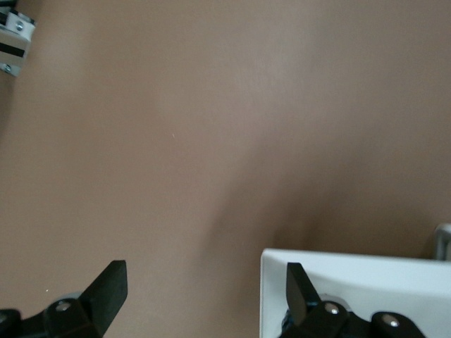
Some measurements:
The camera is 33.9 cm above the table.
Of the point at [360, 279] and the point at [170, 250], the point at [170, 250] is lower.
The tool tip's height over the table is 18.8 cm.
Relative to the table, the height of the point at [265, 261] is 7.9 cm.
